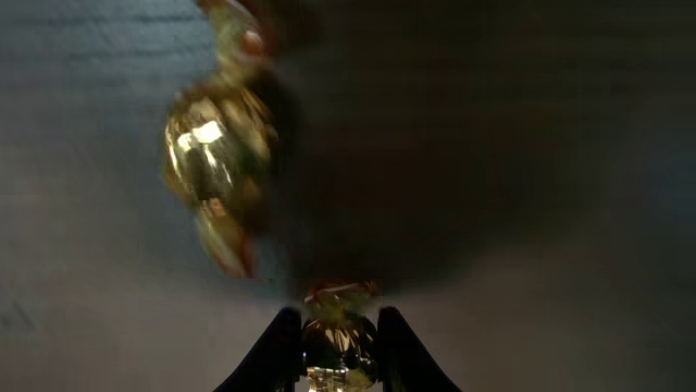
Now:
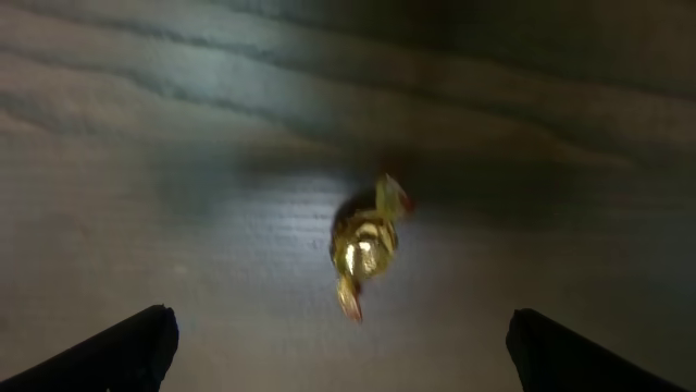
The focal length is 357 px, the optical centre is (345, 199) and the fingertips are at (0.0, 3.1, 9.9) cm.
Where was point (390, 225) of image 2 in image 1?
[250, 95]
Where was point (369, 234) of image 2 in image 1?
[209, 120]
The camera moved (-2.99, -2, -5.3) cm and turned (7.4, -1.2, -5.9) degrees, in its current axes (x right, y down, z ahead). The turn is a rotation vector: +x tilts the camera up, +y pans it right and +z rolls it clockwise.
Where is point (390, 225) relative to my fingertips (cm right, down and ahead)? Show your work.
In image 1: (250, 95)
Lens distortion: small
With the camera's turn undone = (250, 95) rotated by (-7.4, 1.2, 5.9) degrees = (269, 135)
Parallax in x = 269 - 390 = -121 px
Pixels from centre = 269 - 345 = -76 px
Depth = (focal length * move right - pixels from centre * move ahead) / parallax = (357 * (-2.99) - (-76) * (-5.3)) / (-121) = (-1067.43 - 402.8) / (-121) = -1470.23 / (-121) = 12.2 cm
Right of the camera = (x - centre x) * depth / focal length = (390 - 345) * 12.2 / 357 = 1.5 cm
Down from the camera = (y - centre y) * depth / focal length = (225 - 199) * 12.2 / 357 = 0.9 cm
Offset = (right, down, depth) - fingertips = (1.5, 0.9, 12.2) - (0.0, 3.1, 9.9) = (1.5, -2.2, 2.3) cm
If I closed now, would that point be between the fingertips? no
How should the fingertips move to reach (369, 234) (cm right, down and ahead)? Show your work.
In image 1: (209, 120)
Lens distortion: small
With the camera's turn undone = (209, 120) rotated by (-7.4, 1.2, 5.9) degrees = (227, 155)
Parallax in x = 227 - 369 = -142 px
Pixels from centre = 227 - 345 = -118 px
Depth = (focal length * move right - pixels from centre * move ahead) / parallax = (357 * (-2.99) - (-118) * (-5.3)) / (-142) = (-1067.43 - 625.4) / (-142) = -1692.83 / (-142) = 11.9 cm
Right of the camera = (x - centre x) * depth / focal length = (369 - 345) * 11.9 / 357 = 0.8 cm
Down from the camera = (y - centre y) * depth / focal length = (234 - 199) * 11.9 / 357 = 1.2 cm
Offset = (right, down, depth) - fingertips = (0.8, 1.2, 11.9) - (0.0, 3.1, 9.9) = (0.8, -1.9, 2.0) cm
If I closed now, would that point be between the fingertips? no
